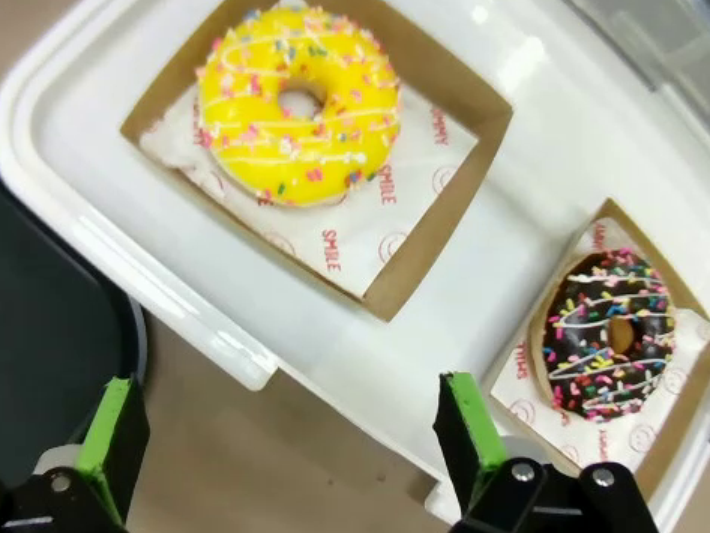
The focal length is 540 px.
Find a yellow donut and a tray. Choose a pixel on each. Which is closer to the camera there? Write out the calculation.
Yellow donut: pixel (290, 159), depth: about 22.7 cm
Tray: pixel (590, 137), depth: about 31.3 cm
Depths: 22.7 < 31.3
Closer to the camera: yellow donut
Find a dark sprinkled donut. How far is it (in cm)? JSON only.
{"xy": [607, 334], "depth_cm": 24.9}
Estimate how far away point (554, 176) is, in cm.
30.1
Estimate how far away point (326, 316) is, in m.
0.257
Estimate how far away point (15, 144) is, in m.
0.218
